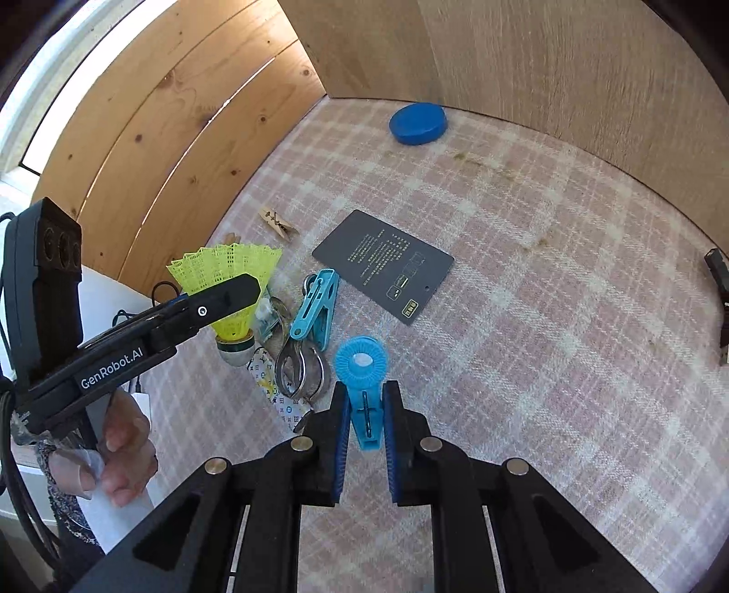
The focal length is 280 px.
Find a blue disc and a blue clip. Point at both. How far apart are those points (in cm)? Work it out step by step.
Blue disc: pixel (418, 122), depth ≈ 19.1 cm
Blue clip: pixel (315, 315), depth ≈ 17.5 cm
Difference across the image ≈ 17.6 cm
Depth difference = 19.1 - 17.5 = 1.6 cm
Distance = √(difference across the image² + depth difference²) = √(17.6² + 1.6²) = 17.7 cm
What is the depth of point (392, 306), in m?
0.175
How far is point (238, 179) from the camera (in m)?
0.294
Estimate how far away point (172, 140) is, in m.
0.220
